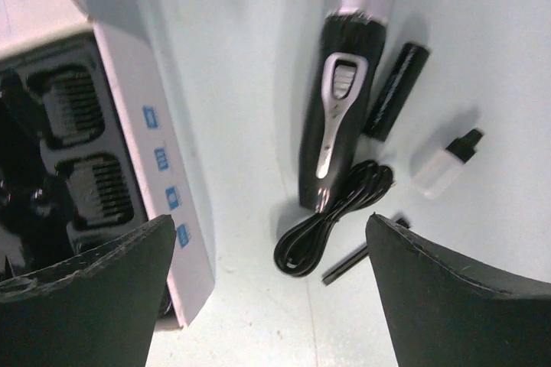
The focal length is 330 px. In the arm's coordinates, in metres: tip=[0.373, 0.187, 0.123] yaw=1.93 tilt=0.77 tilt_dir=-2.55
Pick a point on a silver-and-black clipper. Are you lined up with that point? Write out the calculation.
Silver-and-black clipper: pixel (353, 38)
Spot straight below the gripper: (296, 192)
Error right in the picture ≈ 0.035 m
Error up in the picture ≈ 0.096 m
Picture right, in the arm's axes = (cos(yaw), sin(yaw)) = (cos(1.93), sin(1.93)) = (-0.352, 0.936)
Picture up, in the arm's axes = (-sin(yaw), cos(yaw)) = (-0.936, -0.352)
Move = error right × picture right + error up × picture up = 0.035 × (-0.352, 0.936) + 0.096 × (-0.936, -0.352) = (-0.102, -0.001) m
New position = tip + move = (0.373, 0.187) + (-0.102, -0.001) = (0.271, 0.186) m
Distance to move = √((-0.102)² + (-0.001)²) = 0.102 m
Lined up (within 0.02 m)? 0.102 ≥ 0.02, so no
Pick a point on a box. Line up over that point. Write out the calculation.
Box: pixel (28, 26)
Spot straight below the gripper: (296, 192)
Error right in the picture ≈ -0.167 m
Error up in the picture ≈ 0.108 m
Picture right, in the arm's axes = (cos(yaw), sin(yaw)) = (cos(1.93), sin(1.93)) = (-0.352, 0.936)
Picture up, in the arm's axes = (-sin(yaw), cos(yaw)) = (-0.936, -0.352)
Move = error right × picture right + error up × picture up = -0.167 × (-0.352, 0.936) + 0.108 × (-0.936, -0.352) = (-0.042, -0.194) m
New position = tip + move = (0.373, 0.187) + (-0.042, -0.194) = (0.331, -0.007) m
Distance to move = √((-0.042)² + (-0.194)²) = 0.198 m
Already lined up (within 0.02 m)? 0.198 ≥ 0.02, so no
